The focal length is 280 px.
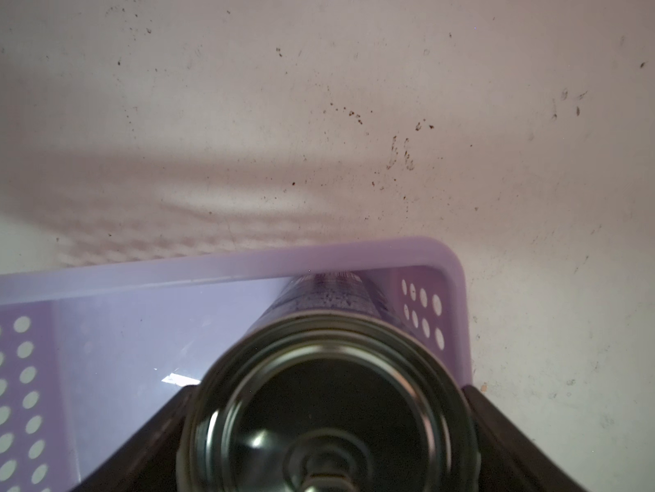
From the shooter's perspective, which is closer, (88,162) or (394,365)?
(394,365)

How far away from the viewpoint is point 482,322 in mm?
197

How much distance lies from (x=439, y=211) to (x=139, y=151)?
0.21 meters

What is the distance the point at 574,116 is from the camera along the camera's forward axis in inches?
7.61

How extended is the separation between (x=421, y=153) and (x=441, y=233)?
0.06 meters

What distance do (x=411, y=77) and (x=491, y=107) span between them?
6.1 centimetres

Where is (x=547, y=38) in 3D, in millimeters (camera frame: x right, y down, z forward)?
(158, -138, 192)

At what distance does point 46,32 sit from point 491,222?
0.33 metres

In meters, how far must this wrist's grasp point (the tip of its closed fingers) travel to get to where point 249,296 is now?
0.12

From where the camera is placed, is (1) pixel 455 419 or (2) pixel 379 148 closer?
(1) pixel 455 419

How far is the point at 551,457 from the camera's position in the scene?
0.20 metres

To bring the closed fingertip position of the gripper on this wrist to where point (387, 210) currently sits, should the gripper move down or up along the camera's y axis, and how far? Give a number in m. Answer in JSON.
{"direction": "up", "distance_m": 0.074}

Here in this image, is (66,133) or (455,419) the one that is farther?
(66,133)

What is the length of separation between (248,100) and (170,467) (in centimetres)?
19.1

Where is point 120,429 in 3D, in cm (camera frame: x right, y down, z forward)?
(-14.7, 12.3, 20.1)

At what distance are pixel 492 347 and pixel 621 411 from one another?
10.8 centimetres

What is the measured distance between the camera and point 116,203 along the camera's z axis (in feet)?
0.64

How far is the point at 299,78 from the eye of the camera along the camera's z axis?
0.633ft

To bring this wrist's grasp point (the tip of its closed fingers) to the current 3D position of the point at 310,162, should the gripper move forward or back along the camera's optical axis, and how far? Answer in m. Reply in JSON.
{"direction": "forward", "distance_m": 0.099}

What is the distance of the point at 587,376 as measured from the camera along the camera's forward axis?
19.8 centimetres

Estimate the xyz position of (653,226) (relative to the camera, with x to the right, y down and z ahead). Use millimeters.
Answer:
(238, -13, 195)

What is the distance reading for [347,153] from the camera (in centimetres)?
19.4

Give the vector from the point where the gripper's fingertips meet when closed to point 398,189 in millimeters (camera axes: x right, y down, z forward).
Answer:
(48, -88, 99)

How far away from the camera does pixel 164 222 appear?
195mm

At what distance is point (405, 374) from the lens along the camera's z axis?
0.08 metres
